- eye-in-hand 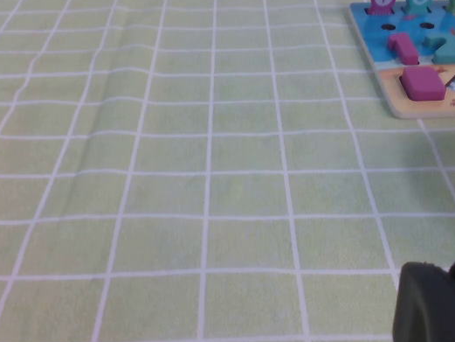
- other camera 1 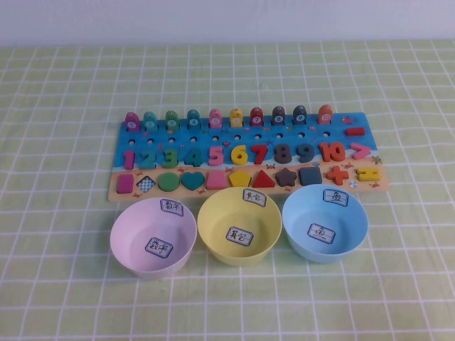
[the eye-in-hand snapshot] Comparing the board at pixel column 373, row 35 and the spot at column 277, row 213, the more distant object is the board at pixel column 373, row 35.
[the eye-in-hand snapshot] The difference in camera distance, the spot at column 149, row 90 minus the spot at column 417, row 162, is 9.3 centimeters.
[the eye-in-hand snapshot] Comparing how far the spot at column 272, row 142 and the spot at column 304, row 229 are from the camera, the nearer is the spot at column 304, row 229.
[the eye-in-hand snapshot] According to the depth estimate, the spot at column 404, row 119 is 40.1 centimeters from the camera.
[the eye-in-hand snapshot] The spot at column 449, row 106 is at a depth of 40.6 centimeters.
